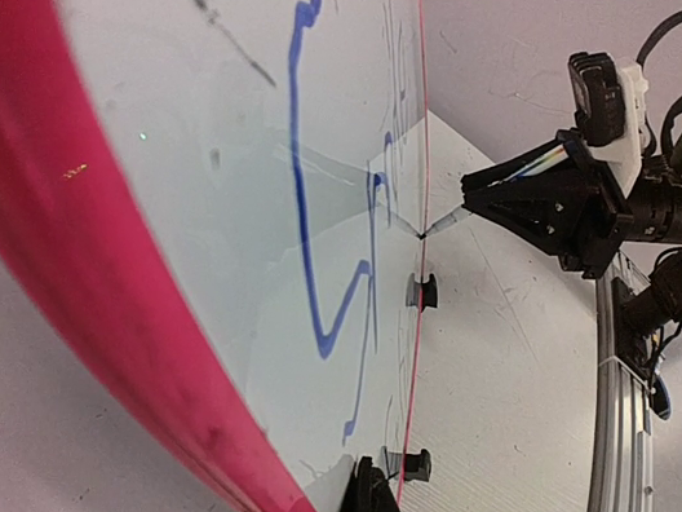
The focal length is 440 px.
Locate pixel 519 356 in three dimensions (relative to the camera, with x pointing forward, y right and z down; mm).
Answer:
(412, 181, 101)

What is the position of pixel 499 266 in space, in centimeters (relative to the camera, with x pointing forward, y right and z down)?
(49.5, 18.6, 1.3)

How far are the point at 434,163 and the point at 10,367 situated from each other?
52.8 centimetres

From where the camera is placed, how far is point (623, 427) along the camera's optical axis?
406 mm

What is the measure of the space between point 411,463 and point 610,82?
26.4 centimetres

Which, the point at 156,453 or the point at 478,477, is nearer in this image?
the point at 156,453

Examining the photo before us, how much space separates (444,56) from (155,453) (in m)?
0.70

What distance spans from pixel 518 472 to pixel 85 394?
1.087 ft

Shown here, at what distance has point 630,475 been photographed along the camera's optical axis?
1.191ft

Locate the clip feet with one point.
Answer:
(421, 292)

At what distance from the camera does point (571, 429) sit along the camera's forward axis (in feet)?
1.26

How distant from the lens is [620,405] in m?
0.43

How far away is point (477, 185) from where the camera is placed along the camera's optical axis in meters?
0.28

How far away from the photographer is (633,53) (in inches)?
20.89

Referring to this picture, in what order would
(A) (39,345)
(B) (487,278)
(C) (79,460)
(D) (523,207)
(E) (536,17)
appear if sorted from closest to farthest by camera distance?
(C) (79,460) < (A) (39,345) < (D) (523,207) < (B) (487,278) < (E) (536,17)

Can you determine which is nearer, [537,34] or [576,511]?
[576,511]

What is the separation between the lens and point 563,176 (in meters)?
0.26

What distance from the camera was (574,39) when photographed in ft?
1.86
